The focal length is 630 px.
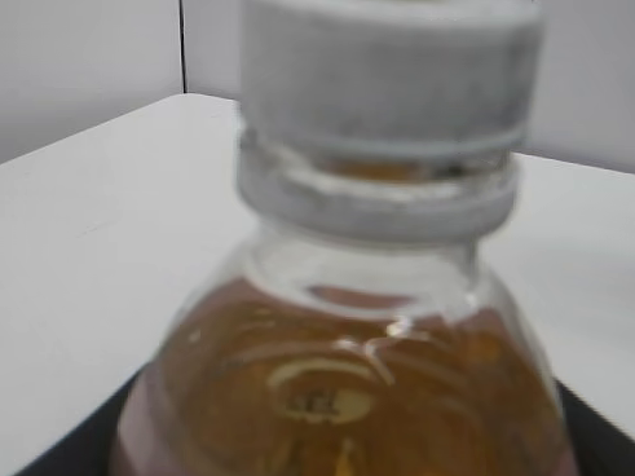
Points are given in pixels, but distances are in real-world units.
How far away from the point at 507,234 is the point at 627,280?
8.1 centimetres

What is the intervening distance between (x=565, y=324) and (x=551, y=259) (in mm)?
71

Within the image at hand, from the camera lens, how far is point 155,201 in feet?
1.538

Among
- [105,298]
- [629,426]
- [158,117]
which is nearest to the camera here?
[629,426]

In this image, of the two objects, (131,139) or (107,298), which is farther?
(131,139)

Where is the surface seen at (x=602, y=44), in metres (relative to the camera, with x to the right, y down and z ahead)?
(0.240, -0.163, 0.534)

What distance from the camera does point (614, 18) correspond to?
0.523 m

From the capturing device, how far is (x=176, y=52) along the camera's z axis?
2.316 feet

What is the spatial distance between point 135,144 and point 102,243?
17.9cm

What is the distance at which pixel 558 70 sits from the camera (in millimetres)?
559

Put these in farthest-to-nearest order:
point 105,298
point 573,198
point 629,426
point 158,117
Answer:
1. point 158,117
2. point 573,198
3. point 105,298
4. point 629,426

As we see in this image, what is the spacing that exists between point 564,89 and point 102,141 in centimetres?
41.2

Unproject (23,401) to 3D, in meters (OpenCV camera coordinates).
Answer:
(-0.130, 0.073, 0.289)

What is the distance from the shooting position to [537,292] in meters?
0.381

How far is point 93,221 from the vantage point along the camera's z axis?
0.437 meters

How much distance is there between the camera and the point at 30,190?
47.5cm

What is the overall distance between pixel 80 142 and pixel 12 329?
0.876 feet

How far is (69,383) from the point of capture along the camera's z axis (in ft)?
0.983

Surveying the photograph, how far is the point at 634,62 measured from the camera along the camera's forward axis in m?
0.528

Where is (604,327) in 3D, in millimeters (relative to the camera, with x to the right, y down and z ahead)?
(159, 50, 354)

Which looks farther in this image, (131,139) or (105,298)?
(131,139)

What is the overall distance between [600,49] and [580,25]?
0.027 meters

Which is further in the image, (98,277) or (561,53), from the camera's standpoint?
(561,53)
